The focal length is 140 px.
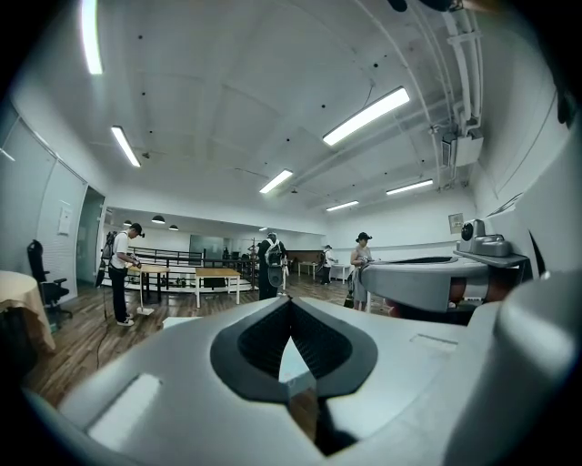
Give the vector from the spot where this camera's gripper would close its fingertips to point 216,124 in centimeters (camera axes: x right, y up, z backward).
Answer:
(-142.2, 211.7, -197.0)

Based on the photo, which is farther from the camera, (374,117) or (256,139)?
(256,139)

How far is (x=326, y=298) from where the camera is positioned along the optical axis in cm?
351.7

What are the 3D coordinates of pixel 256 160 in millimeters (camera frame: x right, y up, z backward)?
(-852, 1809, -3276)

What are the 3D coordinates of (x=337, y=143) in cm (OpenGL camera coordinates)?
(101.6, 184.9, -253.7)

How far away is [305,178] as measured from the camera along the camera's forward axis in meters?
3.82

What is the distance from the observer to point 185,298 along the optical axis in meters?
2.62

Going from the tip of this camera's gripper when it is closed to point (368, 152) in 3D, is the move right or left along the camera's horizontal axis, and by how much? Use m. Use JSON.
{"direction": "right", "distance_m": 1.737}

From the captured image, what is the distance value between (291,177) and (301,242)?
3.83m

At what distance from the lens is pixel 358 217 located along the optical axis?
5.14m

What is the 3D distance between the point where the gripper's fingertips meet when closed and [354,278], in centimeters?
265.4

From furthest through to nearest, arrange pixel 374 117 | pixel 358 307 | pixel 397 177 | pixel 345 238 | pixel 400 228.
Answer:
1. pixel 345 238
2. pixel 400 228
3. pixel 397 177
4. pixel 358 307
5. pixel 374 117

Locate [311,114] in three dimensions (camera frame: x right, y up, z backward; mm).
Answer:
(374, 2017, -1944)

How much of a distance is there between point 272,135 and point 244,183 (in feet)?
7.28

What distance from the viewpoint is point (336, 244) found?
5848mm

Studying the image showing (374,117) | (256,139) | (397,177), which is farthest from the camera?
(397,177)

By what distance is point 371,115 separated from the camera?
3.746 ft

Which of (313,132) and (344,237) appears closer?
(313,132)

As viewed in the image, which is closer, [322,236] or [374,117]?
[374,117]

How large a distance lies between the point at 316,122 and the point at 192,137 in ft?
8.64

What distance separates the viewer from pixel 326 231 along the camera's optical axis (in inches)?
250.28

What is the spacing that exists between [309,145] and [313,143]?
0.300ft

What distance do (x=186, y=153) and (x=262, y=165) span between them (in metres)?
2.03

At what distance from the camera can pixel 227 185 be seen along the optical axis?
13.124 ft

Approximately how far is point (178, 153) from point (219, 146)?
4.029 ft

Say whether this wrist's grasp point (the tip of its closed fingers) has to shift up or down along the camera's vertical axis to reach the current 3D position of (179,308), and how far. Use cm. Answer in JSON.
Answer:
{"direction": "down", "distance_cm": 150.2}

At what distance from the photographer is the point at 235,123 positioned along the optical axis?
2.12 meters
